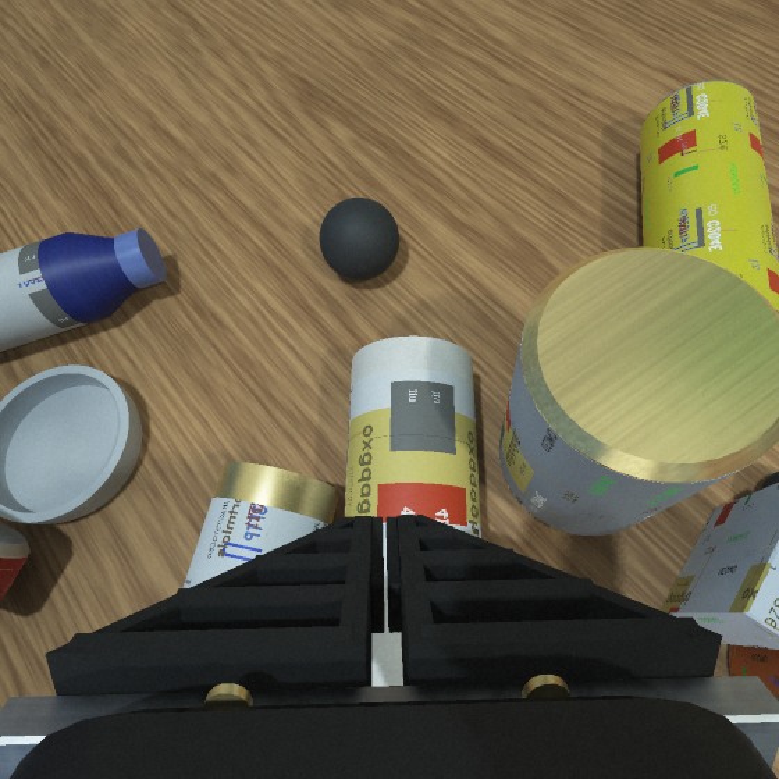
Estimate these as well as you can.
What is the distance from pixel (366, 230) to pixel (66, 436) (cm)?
19.1
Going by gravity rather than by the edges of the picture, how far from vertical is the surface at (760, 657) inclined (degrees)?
0
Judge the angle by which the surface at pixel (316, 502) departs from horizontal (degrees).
59
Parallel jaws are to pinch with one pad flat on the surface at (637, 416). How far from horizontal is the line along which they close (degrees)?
90
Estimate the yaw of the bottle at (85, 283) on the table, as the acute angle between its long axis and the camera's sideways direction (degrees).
16
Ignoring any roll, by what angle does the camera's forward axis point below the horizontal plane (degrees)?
66
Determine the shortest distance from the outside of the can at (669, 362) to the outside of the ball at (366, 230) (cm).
9.7
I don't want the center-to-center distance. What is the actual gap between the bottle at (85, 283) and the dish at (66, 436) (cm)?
2.3
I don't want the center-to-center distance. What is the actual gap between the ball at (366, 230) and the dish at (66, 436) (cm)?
12.5
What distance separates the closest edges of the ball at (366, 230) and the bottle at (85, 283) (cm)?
9.2
